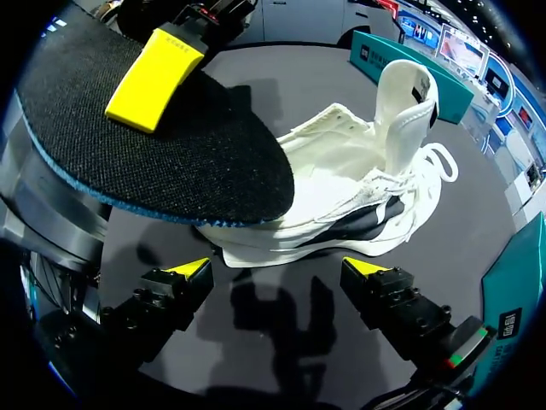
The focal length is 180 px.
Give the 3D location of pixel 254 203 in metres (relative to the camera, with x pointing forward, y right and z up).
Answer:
(0.076, -0.009, -0.003)

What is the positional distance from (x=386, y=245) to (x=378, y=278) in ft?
0.373

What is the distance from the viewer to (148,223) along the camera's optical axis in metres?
0.202

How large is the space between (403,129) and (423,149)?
0.096 metres

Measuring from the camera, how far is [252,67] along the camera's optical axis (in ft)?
1.495

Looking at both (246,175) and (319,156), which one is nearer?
(246,175)

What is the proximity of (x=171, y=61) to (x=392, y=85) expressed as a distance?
0.417 feet

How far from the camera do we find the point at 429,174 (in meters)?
0.144

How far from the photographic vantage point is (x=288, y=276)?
16.9 cm

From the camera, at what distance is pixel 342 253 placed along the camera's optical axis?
17.8 centimetres

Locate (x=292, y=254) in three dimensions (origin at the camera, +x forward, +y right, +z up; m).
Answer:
(0.161, 0.014, -0.053)

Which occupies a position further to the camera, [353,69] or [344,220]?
[353,69]

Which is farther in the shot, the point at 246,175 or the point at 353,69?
the point at 353,69

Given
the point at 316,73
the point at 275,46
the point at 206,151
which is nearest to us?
the point at 206,151

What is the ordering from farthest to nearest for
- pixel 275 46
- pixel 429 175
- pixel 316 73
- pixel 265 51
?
pixel 275 46 > pixel 265 51 > pixel 316 73 > pixel 429 175

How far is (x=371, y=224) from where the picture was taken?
125mm

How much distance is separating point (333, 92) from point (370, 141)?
0.290m

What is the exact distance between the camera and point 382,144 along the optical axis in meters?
0.133

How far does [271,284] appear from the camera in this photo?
0.542ft

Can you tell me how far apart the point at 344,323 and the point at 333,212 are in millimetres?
130

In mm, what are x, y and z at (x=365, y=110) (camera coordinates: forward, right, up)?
(316, 185, 180)

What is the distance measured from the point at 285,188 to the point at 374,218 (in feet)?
0.256

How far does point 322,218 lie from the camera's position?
10.0cm
